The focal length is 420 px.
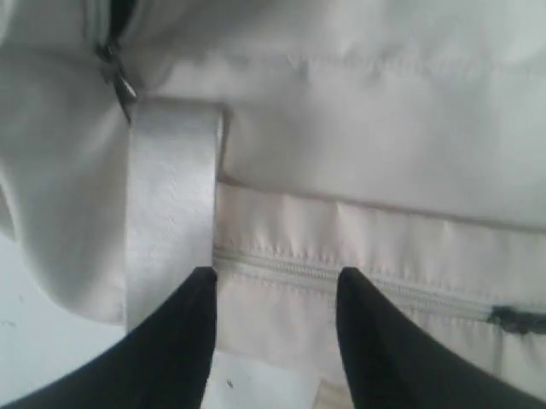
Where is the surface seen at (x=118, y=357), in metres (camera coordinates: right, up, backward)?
(-0.027, -0.030, -0.074)

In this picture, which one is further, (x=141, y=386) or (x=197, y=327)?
(x=197, y=327)

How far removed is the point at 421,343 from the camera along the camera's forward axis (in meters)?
0.079

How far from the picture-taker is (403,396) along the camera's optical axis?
66 mm

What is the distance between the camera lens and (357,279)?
0.350ft

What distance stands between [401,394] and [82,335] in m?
0.230

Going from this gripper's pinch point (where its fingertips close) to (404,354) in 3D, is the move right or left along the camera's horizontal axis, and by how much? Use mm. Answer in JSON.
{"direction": "right", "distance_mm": 22}

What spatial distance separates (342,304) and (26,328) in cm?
22.4

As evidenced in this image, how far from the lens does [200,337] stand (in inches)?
3.80

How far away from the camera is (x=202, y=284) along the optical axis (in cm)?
10.4

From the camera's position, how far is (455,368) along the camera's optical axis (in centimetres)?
7.1

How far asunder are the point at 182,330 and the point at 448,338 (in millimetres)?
158

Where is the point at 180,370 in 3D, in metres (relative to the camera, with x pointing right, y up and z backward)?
(-0.017, -0.035, -0.080)

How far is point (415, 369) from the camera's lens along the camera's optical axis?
70mm

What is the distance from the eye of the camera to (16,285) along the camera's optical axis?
263mm

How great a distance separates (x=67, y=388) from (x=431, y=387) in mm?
55

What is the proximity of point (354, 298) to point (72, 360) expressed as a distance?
0.690 feet

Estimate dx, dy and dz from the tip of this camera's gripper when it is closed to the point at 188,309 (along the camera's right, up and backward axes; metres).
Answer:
(-0.020, 0.005, 0.028)

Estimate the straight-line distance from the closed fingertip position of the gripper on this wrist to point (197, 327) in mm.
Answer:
32

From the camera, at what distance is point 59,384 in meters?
0.066

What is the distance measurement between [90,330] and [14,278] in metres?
0.063

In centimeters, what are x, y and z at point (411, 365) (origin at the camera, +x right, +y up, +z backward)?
(2.4, -3.0, -7.2)

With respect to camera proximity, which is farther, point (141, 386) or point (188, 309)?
point (188, 309)
